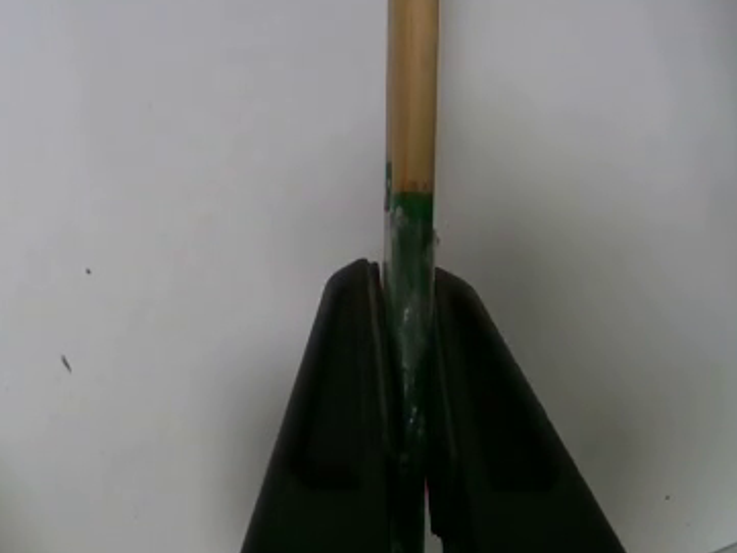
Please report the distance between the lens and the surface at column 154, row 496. ~17.8 cm.
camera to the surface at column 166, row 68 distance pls ~16.7 cm.
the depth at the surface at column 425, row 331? ~10.4 cm.
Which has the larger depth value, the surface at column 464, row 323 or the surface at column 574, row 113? The surface at column 574, row 113.
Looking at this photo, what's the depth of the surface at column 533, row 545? ~7.3 cm.
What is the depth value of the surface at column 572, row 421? ~18.2 cm.
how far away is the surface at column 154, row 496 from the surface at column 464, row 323 ~11.6 cm.
